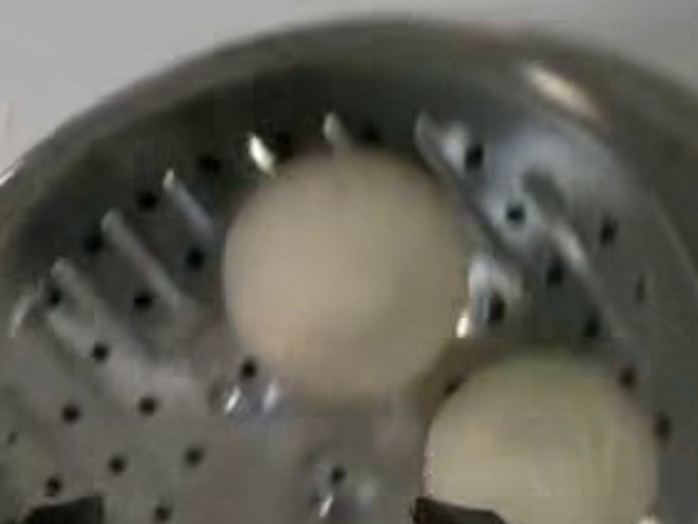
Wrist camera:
The spot at (666, 6) is at a depth of 43.5 centimetres.
The estimated distance from the spot at (319, 381) to the spot at (130, 408) is 7.6 centimetres.
The direct distance between the spot at (120, 408) and the spot at (373, 517) works out to 10.3 centimetres.
The estimated depth of the spot at (599, 388) from the camera is 28.4 centimetres.
Seen from the camera, the spot at (130, 408) lies at a depth of 28.0 centimetres.
The distance between the lens and the spot at (120, 408) is 27.9 centimetres.
Looking through the camera, the spot at (373, 517) is about 30.3 centimetres away.
